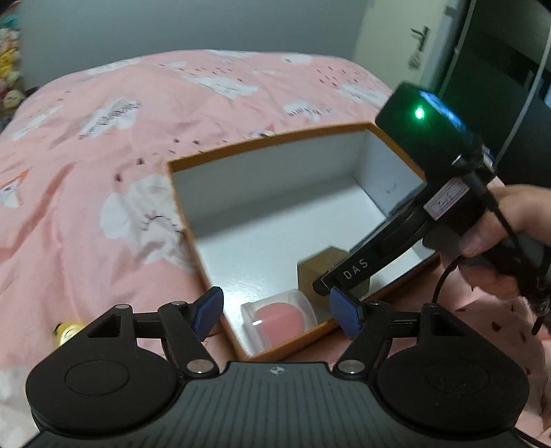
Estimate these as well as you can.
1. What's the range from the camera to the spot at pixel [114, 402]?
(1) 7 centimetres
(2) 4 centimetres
2
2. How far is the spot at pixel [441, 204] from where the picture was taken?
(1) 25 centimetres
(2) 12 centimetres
2
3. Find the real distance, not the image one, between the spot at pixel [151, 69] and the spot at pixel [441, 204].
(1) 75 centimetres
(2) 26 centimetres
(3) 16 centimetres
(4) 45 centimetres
1
